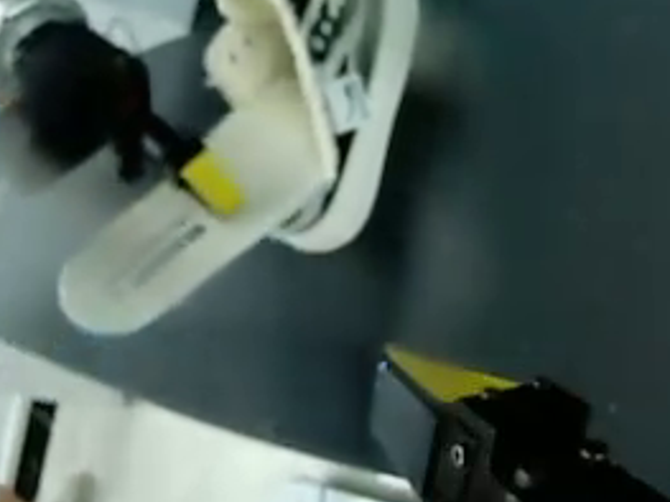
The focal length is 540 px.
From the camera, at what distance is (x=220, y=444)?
1284 mm

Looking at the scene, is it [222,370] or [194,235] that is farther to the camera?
[222,370]

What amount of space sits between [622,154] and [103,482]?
5.373ft

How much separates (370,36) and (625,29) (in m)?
0.182

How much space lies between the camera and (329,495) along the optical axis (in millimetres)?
1002

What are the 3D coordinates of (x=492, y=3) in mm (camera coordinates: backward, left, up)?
(-358, -126, 172)

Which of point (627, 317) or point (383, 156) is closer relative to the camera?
point (627, 317)

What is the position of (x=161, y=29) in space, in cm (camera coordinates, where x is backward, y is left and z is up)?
(-54.8, 18.8, 24.9)

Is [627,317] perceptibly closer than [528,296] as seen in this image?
Yes

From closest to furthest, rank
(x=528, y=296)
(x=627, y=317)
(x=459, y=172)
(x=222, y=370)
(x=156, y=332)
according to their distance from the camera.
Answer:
(x=627, y=317), (x=528, y=296), (x=459, y=172), (x=222, y=370), (x=156, y=332)

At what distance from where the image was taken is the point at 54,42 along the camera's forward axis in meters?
0.304

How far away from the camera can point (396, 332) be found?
13.65 inches

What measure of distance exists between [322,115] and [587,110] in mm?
171

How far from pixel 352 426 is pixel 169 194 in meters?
0.192

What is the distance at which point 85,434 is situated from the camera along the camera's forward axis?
5.072 feet

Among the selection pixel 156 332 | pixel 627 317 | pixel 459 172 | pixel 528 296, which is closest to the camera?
pixel 627 317

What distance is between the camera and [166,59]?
563mm

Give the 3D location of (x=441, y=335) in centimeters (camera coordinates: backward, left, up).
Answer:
(-33.1, -6.8, -5.2)

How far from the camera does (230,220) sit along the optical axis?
1.021 ft

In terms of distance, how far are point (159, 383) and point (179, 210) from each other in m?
0.198

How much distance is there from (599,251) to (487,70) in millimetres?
145

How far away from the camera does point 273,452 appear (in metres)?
1.199

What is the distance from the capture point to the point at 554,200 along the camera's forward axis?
310mm
